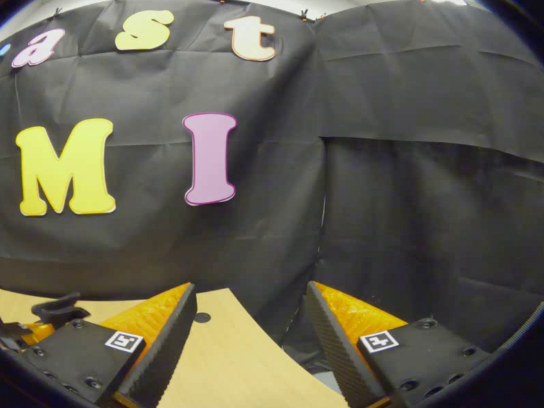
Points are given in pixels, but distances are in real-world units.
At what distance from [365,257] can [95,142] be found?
43.51 inches

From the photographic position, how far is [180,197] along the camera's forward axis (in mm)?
659

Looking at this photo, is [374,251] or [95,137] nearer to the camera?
[95,137]

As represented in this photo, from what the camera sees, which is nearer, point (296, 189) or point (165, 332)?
point (165, 332)

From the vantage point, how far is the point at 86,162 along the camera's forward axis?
47.3 centimetres

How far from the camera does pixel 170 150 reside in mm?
621

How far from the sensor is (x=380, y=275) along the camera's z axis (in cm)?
80.0

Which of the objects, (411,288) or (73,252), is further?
(411,288)

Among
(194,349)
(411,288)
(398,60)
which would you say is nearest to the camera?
(194,349)

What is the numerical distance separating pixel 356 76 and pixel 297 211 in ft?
2.315

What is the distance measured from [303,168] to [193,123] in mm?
491

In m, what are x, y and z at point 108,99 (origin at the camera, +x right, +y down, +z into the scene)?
(-0.514, -0.380, 0.482)

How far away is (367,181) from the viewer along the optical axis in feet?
2.773

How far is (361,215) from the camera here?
868mm

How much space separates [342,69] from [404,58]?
301 millimetres

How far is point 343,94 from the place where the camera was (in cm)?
79.8

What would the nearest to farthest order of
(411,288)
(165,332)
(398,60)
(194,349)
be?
1. (165,332)
2. (194,349)
3. (398,60)
4. (411,288)

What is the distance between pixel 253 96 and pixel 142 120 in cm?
41.7

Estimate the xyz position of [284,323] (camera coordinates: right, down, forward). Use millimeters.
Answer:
(81, 705, 995)

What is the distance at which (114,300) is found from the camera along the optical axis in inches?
22.79

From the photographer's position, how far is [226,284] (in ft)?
2.645

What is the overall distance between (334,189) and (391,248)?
0.383 m

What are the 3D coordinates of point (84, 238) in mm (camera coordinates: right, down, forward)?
(-573, 131, 491)
